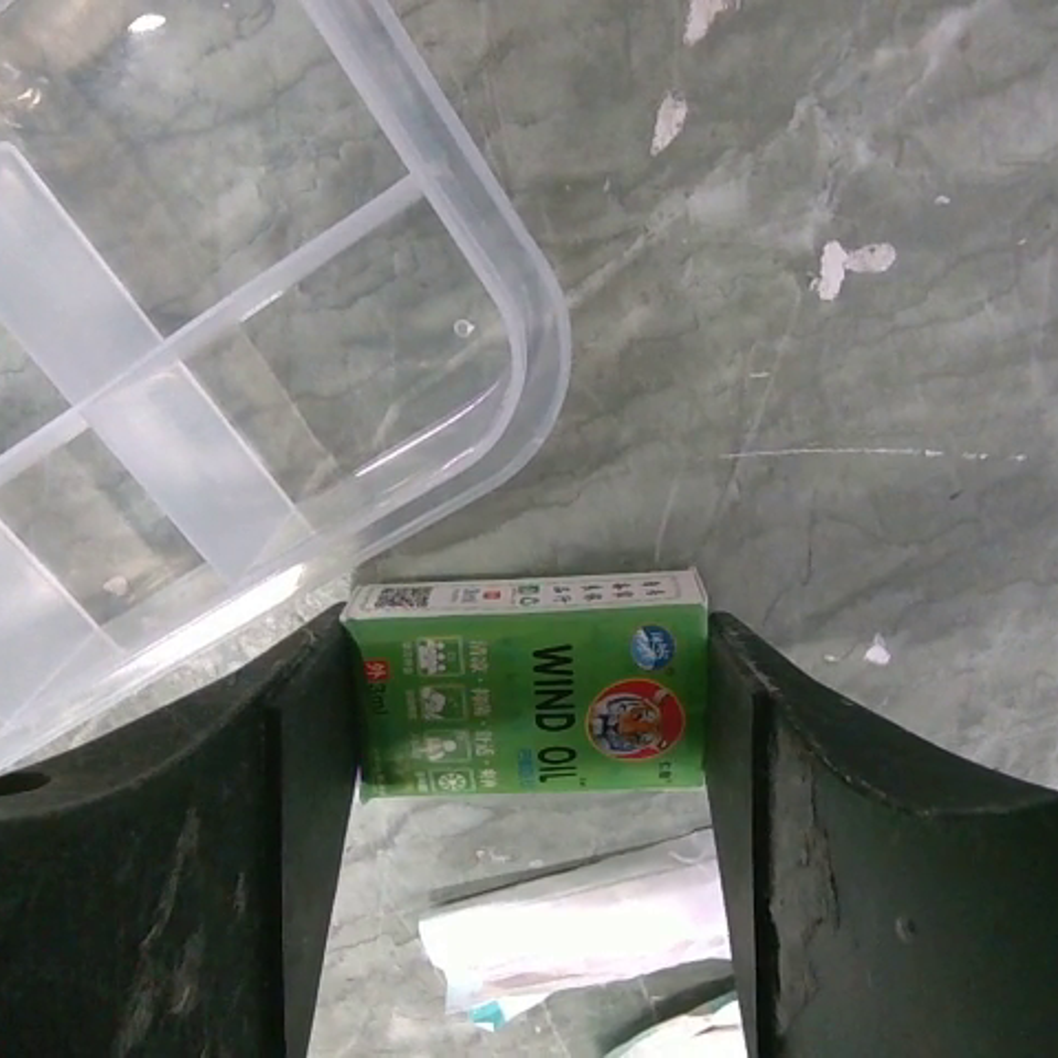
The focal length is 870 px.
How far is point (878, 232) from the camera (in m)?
0.12
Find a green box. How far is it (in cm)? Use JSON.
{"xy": [532, 684], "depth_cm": 12.8}
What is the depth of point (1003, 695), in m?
0.16
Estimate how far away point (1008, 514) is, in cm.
14.2
